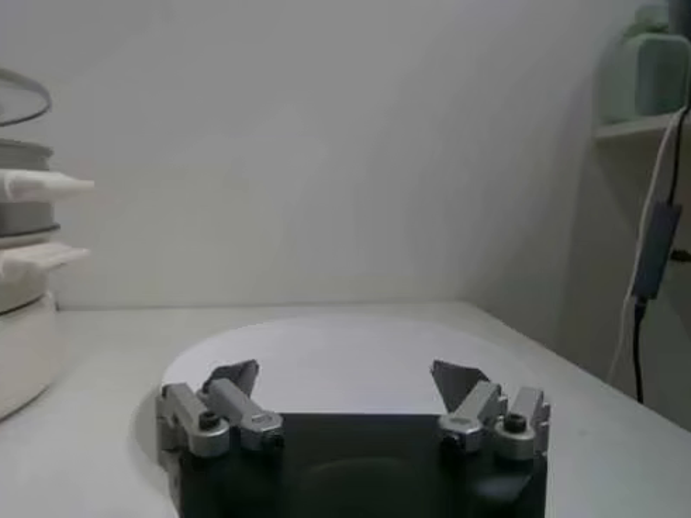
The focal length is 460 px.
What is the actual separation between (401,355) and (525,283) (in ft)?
1.278

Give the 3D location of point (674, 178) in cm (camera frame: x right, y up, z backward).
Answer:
(44.6, 11.0, -64.1)

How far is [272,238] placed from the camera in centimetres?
72.0

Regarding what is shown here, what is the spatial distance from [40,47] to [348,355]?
60.5cm

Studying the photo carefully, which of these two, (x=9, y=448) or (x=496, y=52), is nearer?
(x=9, y=448)

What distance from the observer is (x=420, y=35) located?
711mm

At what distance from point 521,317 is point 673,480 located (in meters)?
0.523

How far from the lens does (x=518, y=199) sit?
784 mm

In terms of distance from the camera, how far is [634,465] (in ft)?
1.058

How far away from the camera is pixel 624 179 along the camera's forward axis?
81.6cm

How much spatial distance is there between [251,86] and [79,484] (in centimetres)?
56.3

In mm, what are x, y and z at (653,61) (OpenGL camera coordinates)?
(485, 312, -745)

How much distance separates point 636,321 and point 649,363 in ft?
0.989

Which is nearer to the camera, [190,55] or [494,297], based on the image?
[190,55]

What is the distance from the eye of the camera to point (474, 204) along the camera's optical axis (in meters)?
0.772

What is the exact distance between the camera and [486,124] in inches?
29.65

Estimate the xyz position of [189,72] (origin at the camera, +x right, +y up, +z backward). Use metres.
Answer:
(-0.228, 0.272, -0.661)

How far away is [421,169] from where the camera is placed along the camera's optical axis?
2.446ft

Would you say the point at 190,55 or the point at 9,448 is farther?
the point at 190,55

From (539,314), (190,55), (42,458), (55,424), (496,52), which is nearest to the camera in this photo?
(42,458)

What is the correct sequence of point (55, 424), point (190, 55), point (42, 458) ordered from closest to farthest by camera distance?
point (42, 458)
point (55, 424)
point (190, 55)

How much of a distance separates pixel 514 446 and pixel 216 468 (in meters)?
0.093

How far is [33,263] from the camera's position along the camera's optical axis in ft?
1.086
